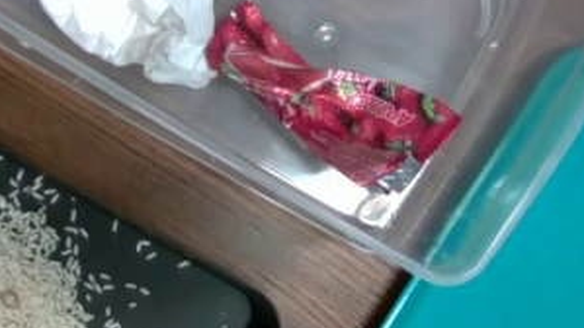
pixel (366, 196) depth value - 0.370 metres.
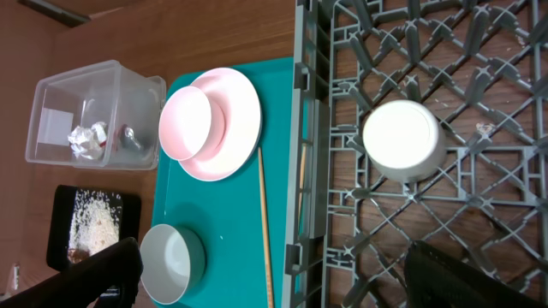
pixel (367, 177) depth value - 0.327 metres.
